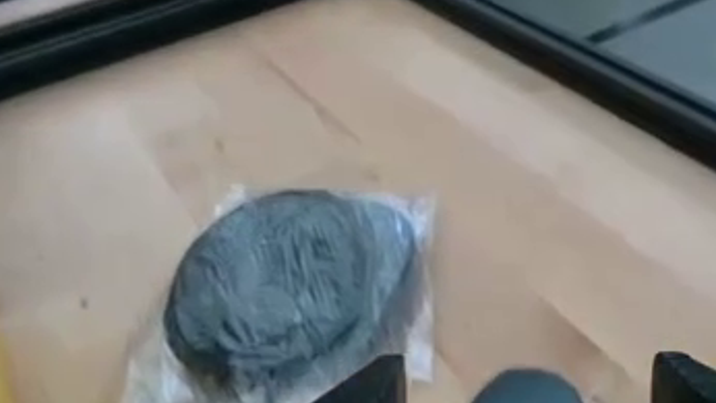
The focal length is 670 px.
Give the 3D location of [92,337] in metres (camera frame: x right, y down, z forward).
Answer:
(-0.103, 0.055, 0.278)

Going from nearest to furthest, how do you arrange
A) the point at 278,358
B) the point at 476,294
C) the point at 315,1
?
the point at 278,358
the point at 476,294
the point at 315,1

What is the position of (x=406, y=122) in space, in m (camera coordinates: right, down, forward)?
(0.027, -0.042, 0.363)

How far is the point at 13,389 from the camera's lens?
0.870ft

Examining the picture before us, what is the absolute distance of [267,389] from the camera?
22.6 cm

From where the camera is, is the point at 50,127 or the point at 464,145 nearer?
the point at 464,145

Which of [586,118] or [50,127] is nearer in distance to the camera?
[586,118]

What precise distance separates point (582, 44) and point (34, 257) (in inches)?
11.59

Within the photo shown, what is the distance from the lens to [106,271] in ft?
1.017

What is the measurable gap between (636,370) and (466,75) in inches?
8.82

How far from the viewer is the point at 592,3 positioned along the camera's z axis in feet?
7.771

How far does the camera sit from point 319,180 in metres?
0.335

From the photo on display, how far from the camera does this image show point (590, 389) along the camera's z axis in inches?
8.31

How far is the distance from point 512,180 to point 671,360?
0.723 ft

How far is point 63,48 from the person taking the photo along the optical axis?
46.5 centimetres

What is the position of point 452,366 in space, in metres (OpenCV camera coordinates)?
(0.033, 0.058, 0.231)

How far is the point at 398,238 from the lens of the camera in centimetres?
27.1

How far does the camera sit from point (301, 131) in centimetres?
37.5

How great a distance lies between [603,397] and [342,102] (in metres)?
0.237

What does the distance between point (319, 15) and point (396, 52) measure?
0.288 feet

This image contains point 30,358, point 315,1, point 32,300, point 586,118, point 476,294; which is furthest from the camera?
point 315,1

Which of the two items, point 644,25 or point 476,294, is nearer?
point 476,294

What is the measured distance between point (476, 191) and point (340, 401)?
23.3 cm
